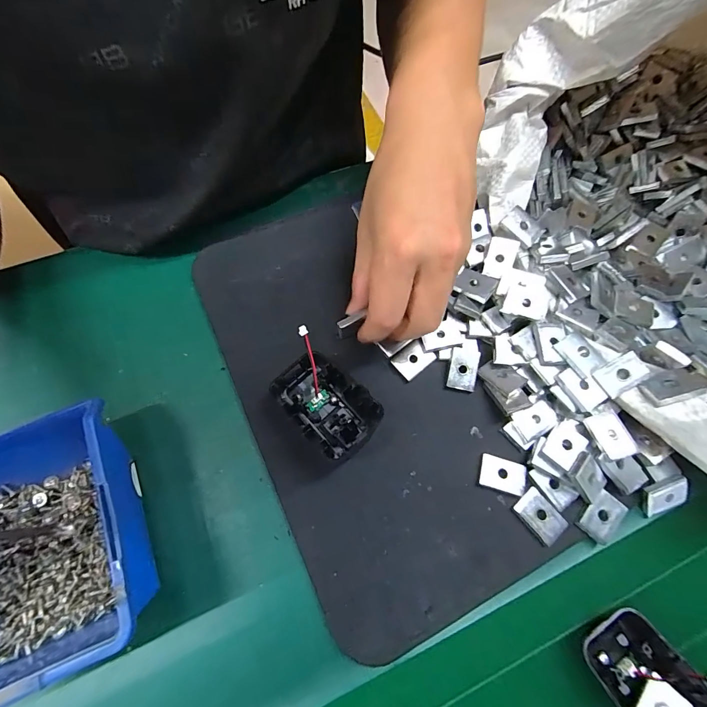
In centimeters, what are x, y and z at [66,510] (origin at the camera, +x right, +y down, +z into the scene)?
(-16.9, 9.2, 21.5)

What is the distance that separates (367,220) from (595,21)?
0.19 metres

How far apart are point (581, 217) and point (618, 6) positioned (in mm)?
121

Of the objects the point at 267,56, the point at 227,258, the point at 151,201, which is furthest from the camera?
the point at 227,258

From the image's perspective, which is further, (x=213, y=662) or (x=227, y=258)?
(x=227, y=258)

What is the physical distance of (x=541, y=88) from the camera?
0.837ft

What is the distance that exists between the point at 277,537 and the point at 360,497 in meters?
0.06

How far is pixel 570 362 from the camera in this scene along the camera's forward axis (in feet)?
0.76

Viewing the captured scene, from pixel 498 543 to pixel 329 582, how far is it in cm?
10.4

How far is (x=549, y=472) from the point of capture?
0.746ft

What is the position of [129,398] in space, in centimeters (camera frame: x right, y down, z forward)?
(-15.3, 3.1, 24.9)

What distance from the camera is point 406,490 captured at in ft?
0.75

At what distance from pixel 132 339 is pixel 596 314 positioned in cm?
32.6

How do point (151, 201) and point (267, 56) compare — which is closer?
point (267, 56)

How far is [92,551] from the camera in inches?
8.23

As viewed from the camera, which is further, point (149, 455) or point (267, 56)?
point (149, 455)

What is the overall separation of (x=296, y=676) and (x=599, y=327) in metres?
0.27

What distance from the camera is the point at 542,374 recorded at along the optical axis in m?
0.24

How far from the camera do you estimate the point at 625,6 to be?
0.21m

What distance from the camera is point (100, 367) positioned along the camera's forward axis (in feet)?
0.85

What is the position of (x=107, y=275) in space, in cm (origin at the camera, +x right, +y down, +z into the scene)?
(-19.2, -6.1, 28.4)

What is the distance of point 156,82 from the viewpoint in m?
0.18

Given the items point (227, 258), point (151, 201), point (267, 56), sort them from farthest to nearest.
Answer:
point (227, 258), point (151, 201), point (267, 56)
